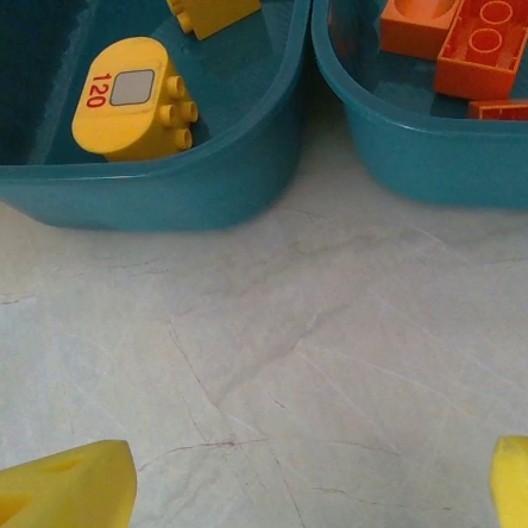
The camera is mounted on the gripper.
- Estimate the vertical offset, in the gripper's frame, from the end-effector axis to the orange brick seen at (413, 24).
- 8.6 centimeters up.
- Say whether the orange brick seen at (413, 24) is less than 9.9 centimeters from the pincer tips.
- No.
